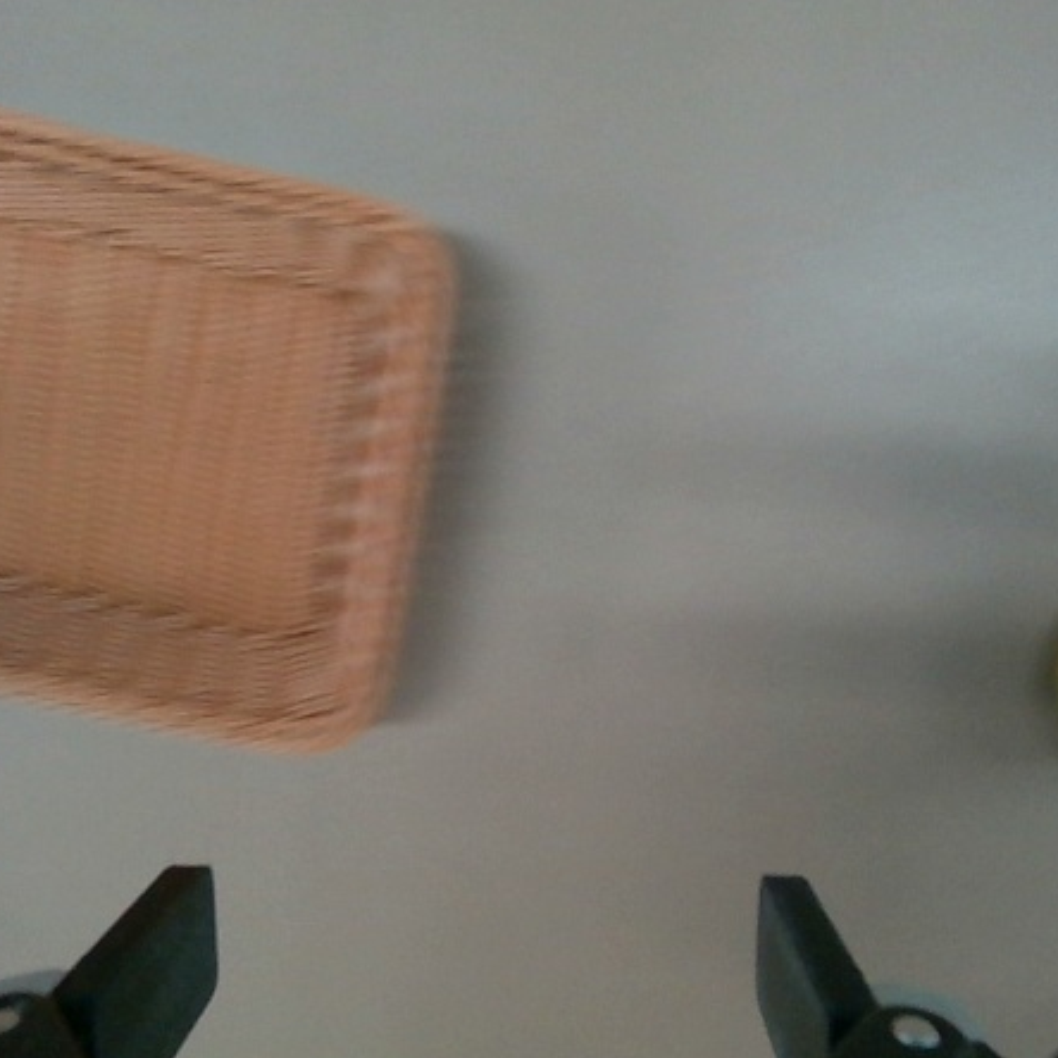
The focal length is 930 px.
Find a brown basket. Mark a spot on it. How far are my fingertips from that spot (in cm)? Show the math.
Where the fingertips would meet: at (488, 924), depth ~ 16.4 cm
Brown basket: at (106, 399), depth ~ 44.5 cm
Forward = object depth - fingertip depth = 44.5 - 16.4 = 28.1 cm
Right of the fingertips ~ -20.3 cm
Down from the fingertips ~ -14.8 cm
Distance = sqrt(forward**2 + right**2 + down**2) = sqrt(28.1**2 + (-20.3)**2 + (-14.8)**2) = 37.7 cm
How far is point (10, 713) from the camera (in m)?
0.483
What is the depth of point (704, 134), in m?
0.431
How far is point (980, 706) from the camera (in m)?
0.495
